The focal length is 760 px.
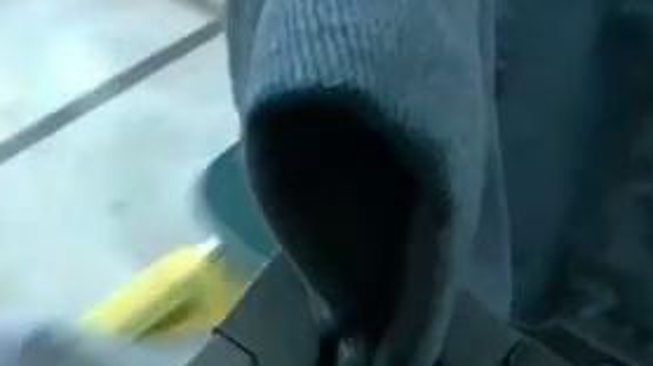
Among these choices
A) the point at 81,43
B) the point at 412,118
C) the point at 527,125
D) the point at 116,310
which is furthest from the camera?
the point at 81,43

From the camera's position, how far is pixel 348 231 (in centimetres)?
8.1

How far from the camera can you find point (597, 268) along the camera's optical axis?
175 mm

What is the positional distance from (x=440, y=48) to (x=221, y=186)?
1.428ft

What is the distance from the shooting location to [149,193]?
188.4 cm

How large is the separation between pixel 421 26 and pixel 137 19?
251.3cm

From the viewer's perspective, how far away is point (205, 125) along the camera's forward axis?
80.70 inches

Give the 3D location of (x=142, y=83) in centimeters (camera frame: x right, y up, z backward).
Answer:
(-54.5, 29.5, -220.9)

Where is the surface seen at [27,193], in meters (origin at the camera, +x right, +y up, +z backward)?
(-0.766, -0.026, -1.908)

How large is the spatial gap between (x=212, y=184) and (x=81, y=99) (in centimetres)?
179.8

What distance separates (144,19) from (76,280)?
1069 millimetres

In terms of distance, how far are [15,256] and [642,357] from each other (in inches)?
69.94

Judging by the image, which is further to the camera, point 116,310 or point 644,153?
point 116,310

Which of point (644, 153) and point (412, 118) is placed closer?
point (412, 118)

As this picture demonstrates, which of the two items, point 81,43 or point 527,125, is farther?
point 81,43

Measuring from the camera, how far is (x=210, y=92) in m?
2.15

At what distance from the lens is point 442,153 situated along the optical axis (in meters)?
0.08

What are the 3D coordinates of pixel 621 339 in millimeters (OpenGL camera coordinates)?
(64, -34, -172)

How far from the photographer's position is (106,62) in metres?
2.30

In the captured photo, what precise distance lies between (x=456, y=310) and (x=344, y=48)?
3.0cm

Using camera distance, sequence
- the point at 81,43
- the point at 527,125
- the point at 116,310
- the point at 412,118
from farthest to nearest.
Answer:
the point at 81,43 → the point at 116,310 → the point at 527,125 → the point at 412,118

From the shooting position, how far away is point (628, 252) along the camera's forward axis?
6.85 inches

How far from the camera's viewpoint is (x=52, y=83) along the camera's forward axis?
223.1cm
